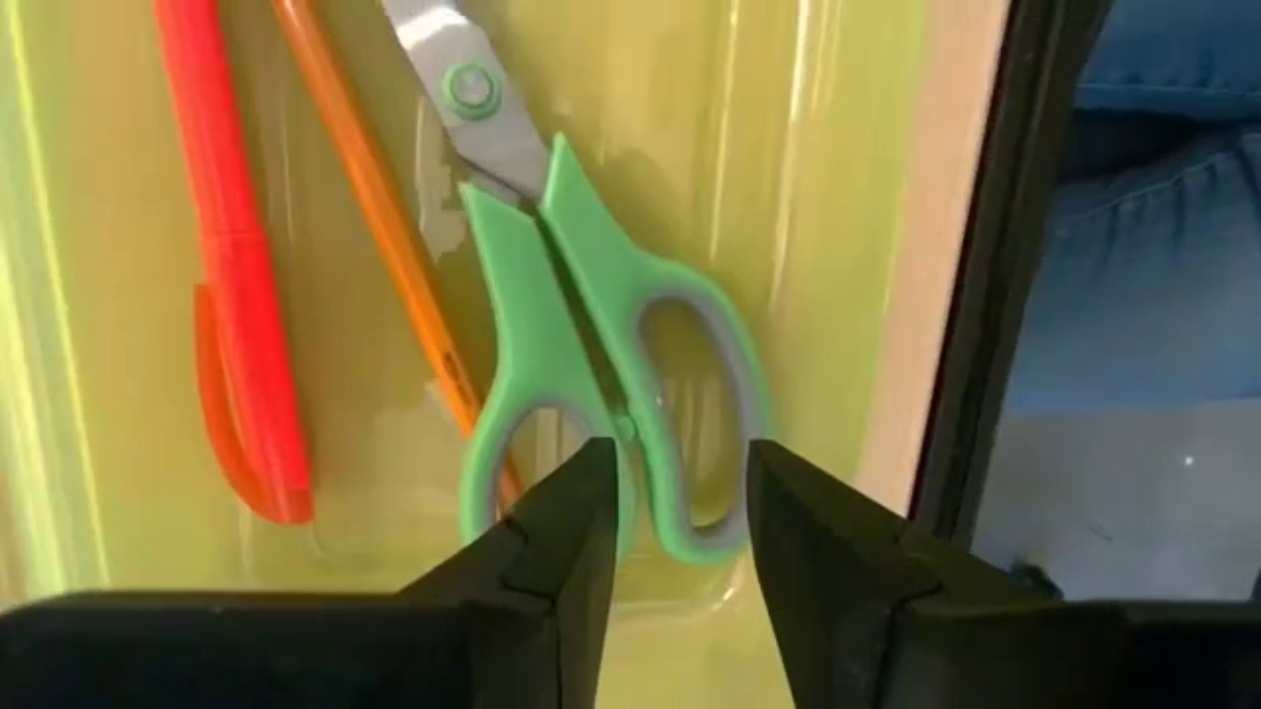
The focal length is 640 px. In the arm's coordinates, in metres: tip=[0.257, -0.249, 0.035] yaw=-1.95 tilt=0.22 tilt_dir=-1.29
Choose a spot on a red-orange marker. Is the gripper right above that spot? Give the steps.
Red-orange marker: pixel (227, 296)
Going straight down, the gripper lands at: (653, 411)
Error right in the image: about -0.087 m
Error up in the image: about 0.028 m
Image right, in the arm's axes = (cos(yaw), sin(yaw)) = (cos(-1.95), sin(-1.95)) = (-0.370, -0.929)
Image up, in the arm's axes = (-sin(yaw), cos(yaw)) = (0.929, -0.370)
Move = error right * image right + error up * image up = -0.087 * (-0.370, -0.929) + 0.028 * (0.929, -0.370) = (0.058, 0.070) m
New position = tip + move = (0.257, -0.249) + (0.058, 0.070) = (0.315, -0.179) m
Length of the move = sqrt(0.058^2 + 0.070^2) = 0.091 m
Lined up (within 0.02 m)? 0.091 >= 0.02, so no
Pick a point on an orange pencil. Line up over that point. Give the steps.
Orange pencil: pixel (375, 217)
Going straight down, the gripper lands at: (653, 411)
Error right in the image: about -0.058 m
Error up in the image: about 0.044 m
Image right, in the arm's axes = (cos(yaw), sin(yaw)) = (cos(-1.95), sin(-1.95)) = (-0.370, -0.929)
Image up, in the arm's axes = (-sin(yaw), cos(yaw)) = (0.929, -0.370)
Move = error right * image right + error up * image up = -0.058 * (-0.370, -0.929) + 0.044 * (0.929, -0.370) = (0.062, 0.038) m
New position = tip + move = (0.257, -0.249) + (0.062, 0.038) = (0.319, -0.211) m
Length of the move = sqrt(0.062^2 + 0.038^2) = 0.073 m
Lined up to begin with (within 0.02 m)? 0.073 >= 0.02, so no
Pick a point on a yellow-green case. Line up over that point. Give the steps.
Yellow-green case: pixel (828, 178)
Going straight down, the gripper lands at: (653, 411)
Error right in the image: about 0.045 m
Error up in the image: about 0.051 m
Image right, in the arm's axes = (cos(yaw), sin(yaw)) = (cos(-1.95), sin(-1.95)) = (-0.370, -0.929)
Image up, in the arm's axes = (-sin(yaw), cos(yaw)) = (0.929, -0.370)
Move = error right * image right + error up * image up = 0.045 * (-0.370, -0.929) + 0.051 * (0.929, -0.370) = (0.031, -0.061) m
New position = tip + move = (0.257, -0.249) + (0.031, -0.061) = (0.288, -0.310) m
Length of the move = sqrt(0.031^2 + (-0.061)^2) = 0.068 m
Lined up to begin with (within 0.02 m)? 0.068 >= 0.02, so no
